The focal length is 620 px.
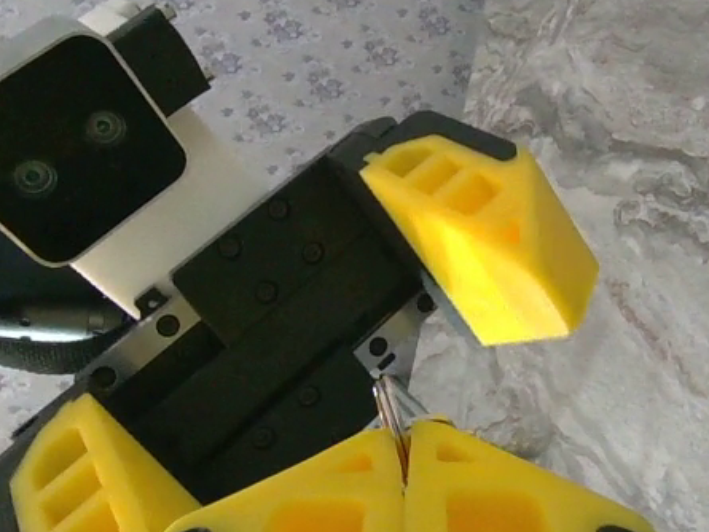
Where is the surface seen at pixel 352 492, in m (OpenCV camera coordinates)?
(0.000, 0.026, 0.073)

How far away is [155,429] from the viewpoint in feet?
0.541

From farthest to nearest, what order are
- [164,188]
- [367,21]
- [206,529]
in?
[367,21] > [164,188] > [206,529]

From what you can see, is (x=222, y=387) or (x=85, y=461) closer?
(x=85, y=461)

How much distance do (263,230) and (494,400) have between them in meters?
0.513

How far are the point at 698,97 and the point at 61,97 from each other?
43.3 centimetres

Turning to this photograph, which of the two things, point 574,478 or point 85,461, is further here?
point 574,478

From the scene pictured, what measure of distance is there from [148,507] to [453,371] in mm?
619

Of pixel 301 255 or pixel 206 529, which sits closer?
pixel 206 529

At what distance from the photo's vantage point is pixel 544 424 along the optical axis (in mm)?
553

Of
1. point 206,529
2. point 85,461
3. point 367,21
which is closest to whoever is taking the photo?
point 206,529

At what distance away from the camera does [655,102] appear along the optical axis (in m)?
0.464

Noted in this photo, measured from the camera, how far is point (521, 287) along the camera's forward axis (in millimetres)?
115

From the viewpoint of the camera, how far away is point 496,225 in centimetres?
11.7

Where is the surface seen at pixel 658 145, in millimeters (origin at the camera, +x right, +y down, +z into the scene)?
(234, -92, 456)

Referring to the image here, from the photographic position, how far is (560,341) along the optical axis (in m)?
0.547

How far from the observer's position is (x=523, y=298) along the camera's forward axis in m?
0.118

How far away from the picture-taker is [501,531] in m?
0.074

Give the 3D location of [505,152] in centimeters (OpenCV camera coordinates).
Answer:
(3.3, -2.5, 13.2)

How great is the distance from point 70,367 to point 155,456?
0.340 ft

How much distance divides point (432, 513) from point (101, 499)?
0.234 feet

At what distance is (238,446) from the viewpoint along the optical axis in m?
0.170

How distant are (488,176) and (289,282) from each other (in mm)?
66
